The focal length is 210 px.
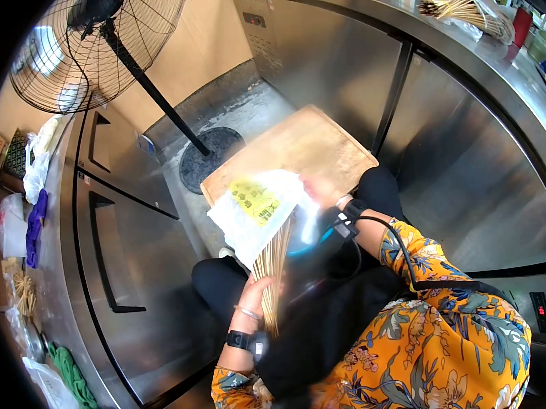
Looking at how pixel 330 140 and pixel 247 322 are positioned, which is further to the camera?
pixel 330 140

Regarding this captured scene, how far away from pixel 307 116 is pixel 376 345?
27.00 inches

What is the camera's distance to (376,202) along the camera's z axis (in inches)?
18.68

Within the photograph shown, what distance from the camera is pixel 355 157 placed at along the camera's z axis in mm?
595

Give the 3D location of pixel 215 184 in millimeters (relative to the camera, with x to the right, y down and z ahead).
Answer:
(-192, -67, 679)

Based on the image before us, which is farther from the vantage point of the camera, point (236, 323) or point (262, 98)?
point (262, 98)

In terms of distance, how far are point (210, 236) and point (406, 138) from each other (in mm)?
991

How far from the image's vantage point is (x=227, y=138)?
116.2cm

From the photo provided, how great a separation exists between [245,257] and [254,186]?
0.169 meters

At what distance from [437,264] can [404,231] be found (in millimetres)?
95

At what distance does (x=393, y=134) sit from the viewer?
56.0cm

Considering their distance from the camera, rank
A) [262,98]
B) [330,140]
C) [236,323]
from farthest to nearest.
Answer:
[262,98] → [330,140] → [236,323]

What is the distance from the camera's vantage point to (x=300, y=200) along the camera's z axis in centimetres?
45.7

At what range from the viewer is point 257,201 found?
1.592ft

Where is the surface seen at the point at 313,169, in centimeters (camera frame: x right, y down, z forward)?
(12.0, -10.6, 61.7)

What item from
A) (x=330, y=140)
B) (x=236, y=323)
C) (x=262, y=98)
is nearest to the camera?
(x=236, y=323)

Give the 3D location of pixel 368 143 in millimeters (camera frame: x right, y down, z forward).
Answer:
(327, -215, 656)

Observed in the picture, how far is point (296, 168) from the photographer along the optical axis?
0.629 metres

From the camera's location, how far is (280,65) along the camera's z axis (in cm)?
86.1

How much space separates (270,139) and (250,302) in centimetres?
50.6

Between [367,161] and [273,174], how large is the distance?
290mm

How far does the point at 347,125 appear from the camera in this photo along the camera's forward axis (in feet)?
2.412
